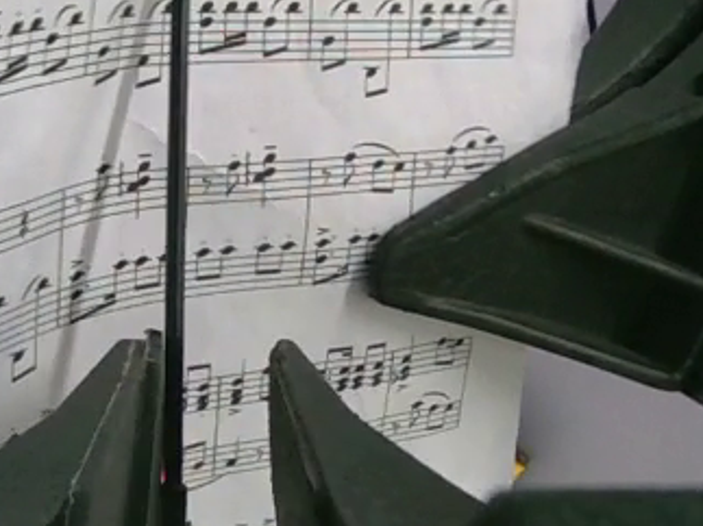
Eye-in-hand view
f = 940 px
Query: Quick one: depth of the spot at pixel (534, 55)?
Result: The camera is 18.6 centimetres from the spot at pixel (534, 55).
Query: Which of the two, the spot at pixel (473, 222) or the spot at pixel (297, 379), is further from the camera?
Result: The spot at pixel (473, 222) sits farther back.
Query: In the actual world, the spot at pixel (42, 74) is how far from the spot at pixel (297, 379)?
Result: That's roughly 6.2 centimetres.
Query: Where along the depth axis is the spot at pixel (42, 74), counting from the camera?
Result: Looks like 13.9 centimetres.
Query: what is distance of the spot at pixel (75, 361) to the camera
Result: Approximately 15.9 centimetres.
Query: The spot at pixel (334, 33): less than 30 centimetres from camera?
Result: Yes.
Query: Measure how far the spot at pixel (473, 222) and the spot at pixel (368, 307) are from each other.
Result: I'd say 2.6 centimetres.
